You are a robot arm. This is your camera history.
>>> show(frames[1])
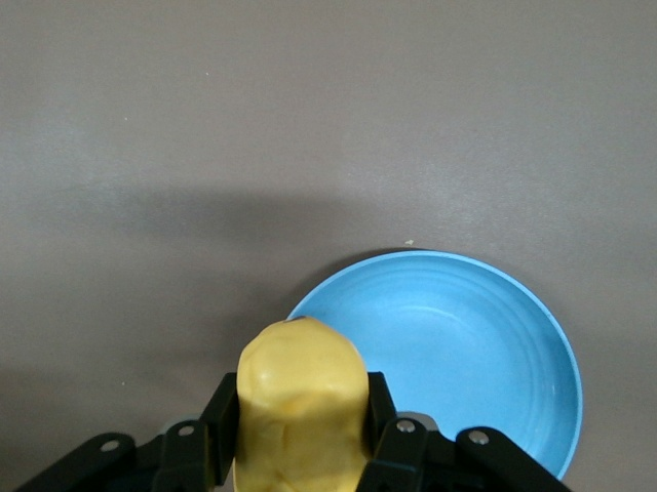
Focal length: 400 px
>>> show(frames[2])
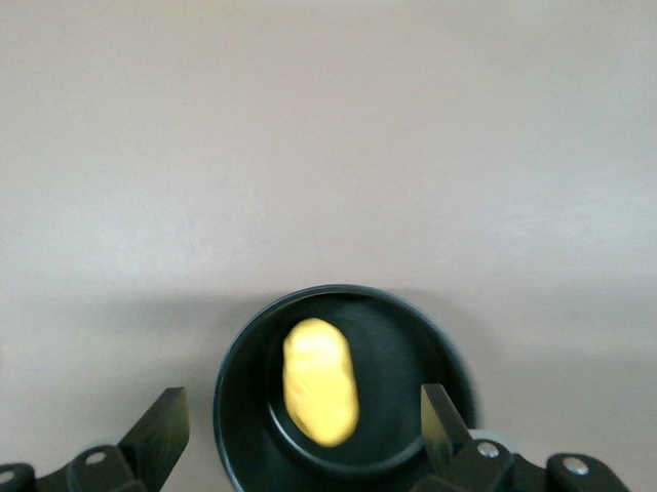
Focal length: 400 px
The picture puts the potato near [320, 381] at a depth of twenty-nine centimetres.
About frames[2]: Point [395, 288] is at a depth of thirty-three centimetres.
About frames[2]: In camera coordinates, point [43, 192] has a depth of thirty-eight centimetres.
